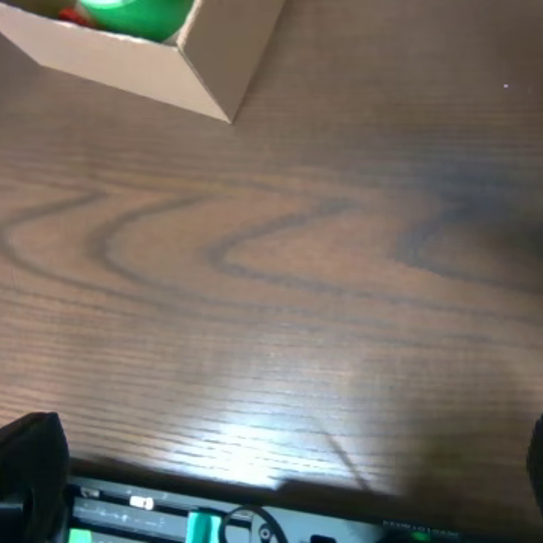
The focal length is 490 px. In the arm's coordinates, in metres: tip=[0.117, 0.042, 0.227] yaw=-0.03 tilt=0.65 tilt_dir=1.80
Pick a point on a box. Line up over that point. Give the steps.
Box: pixel (189, 74)
Spot straight below the gripper: (362, 391)
Error right in the image ≈ -0.104 m
Error up in the image ≈ 0.199 m
Image right, in the arm's axes = (cos(yaw), sin(yaw)) = (cos(-0.03), sin(-0.03)) = (1.000, -0.030)
Image up, in the arm's axes = (-sin(yaw), cos(yaw)) = (0.030, 1.000)
Move = error right × image right + error up × image up = -0.104 × (1.000, -0.030) + 0.199 × (0.030, 1.000) = (-0.098, 0.202) m
New position = tip + move = (0.117, 0.042) + (-0.098, 0.202) = (0.019, 0.244) m
Length of the move = √((-0.098)² + 0.202²) = 0.225 m
Lined up already (within 0.02 m)? 0.225 ≥ 0.02, so no
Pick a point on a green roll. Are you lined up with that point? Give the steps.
Green roll: pixel (128, 21)
Spot straight below the gripper: (362, 391)
Error right in the image ≈ -0.167 m
Error up in the image ≈ 0.267 m
Image right, in the arm's axes = (cos(yaw), sin(yaw)) = (cos(-0.03), sin(-0.03)) = (1.000, -0.030)
Image up, in the arm's axes = (-sin(yaw), cos(yaw)) = (0.030, 1.000)
Move = error right × image right + error up × image up = -0.167 × (1.000, -0.030) + 0.267 × (0.030, 1.000) = (-0.159, 0.272) m
New position = tip + move = (0.117, 0.042) + (-0.159, 0.272) = (-0.042, 0.314) m
Length of the move = √((-0.159)² + 0.272²) = 0.315 m
Lined up (within 0.02 m)? 0.315 ≥ 0.02, so no
